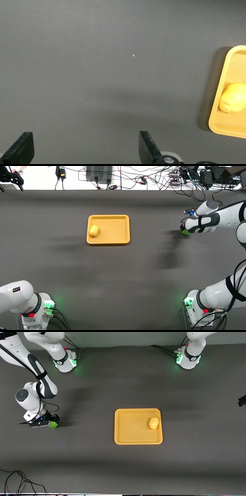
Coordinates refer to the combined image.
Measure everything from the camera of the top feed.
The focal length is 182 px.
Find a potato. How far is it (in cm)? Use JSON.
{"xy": [232, 97], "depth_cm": 49.3}
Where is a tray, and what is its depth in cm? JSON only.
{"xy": [225, 125], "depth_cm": 55.1}
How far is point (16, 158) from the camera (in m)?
0.119
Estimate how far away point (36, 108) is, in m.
0.599
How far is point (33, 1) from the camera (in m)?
0.541
